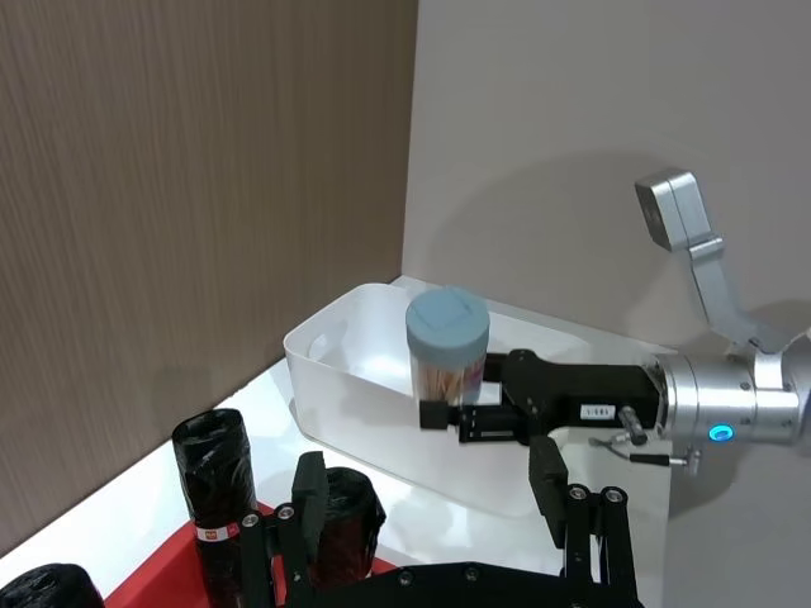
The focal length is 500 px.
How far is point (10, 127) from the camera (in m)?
0.34
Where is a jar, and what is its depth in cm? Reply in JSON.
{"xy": [440, 380], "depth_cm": 31.3}
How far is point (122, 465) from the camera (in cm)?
49.1
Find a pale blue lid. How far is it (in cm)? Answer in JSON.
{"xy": [451, 323], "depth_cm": 30.6}
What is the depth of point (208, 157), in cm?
49.4
